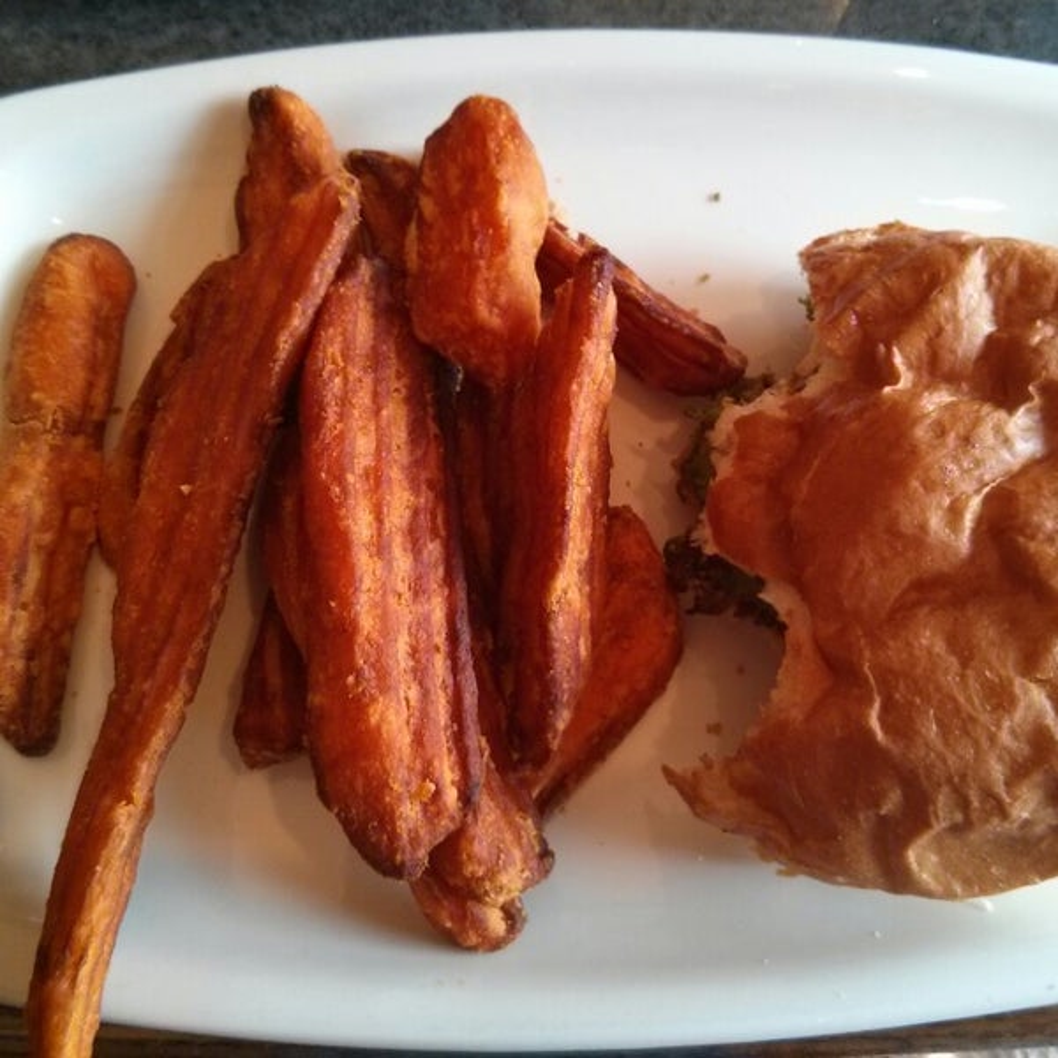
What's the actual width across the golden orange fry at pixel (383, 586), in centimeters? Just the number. 2.4
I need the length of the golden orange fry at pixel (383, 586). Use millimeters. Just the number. 98
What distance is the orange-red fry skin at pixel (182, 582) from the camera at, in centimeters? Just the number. 25.8
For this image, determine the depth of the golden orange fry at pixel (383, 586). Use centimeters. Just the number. 25.0
